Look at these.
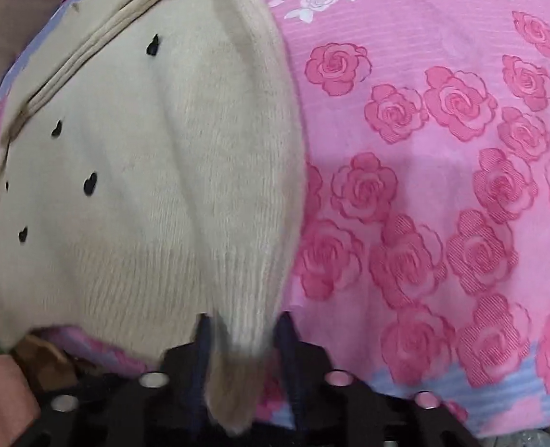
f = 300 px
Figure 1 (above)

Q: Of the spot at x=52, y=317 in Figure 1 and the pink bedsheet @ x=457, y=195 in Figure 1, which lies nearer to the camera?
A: the pink bedsheet @ x=457, y=195 in Figure 1
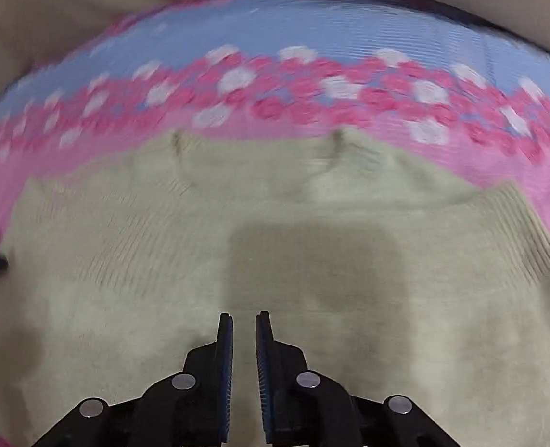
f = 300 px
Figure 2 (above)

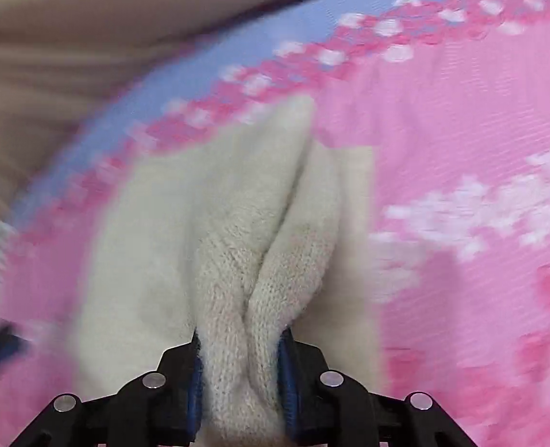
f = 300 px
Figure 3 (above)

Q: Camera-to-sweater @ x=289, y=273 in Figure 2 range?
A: 202mm
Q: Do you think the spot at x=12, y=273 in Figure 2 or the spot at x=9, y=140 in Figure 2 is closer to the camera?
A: the spot at x=12, y=273 in Figure 2
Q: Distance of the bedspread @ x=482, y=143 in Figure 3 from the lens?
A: 229mm
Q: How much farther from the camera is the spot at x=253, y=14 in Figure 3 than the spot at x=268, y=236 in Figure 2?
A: 249mm
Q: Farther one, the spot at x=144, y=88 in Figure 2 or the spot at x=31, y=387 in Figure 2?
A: the spot at x=144, y=88 in Figure 2
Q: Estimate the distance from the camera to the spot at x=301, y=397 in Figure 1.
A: 66mm
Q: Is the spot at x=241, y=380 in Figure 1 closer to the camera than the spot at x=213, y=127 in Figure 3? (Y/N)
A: Y
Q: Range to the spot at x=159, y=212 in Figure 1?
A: 154mm
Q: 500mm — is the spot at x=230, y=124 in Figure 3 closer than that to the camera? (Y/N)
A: Y
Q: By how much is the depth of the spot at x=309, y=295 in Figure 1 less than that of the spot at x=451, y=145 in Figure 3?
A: 128mm
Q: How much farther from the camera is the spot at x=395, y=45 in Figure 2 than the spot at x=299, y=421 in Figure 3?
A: 244mm
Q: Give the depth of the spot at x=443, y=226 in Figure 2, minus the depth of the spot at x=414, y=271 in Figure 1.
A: 106mm
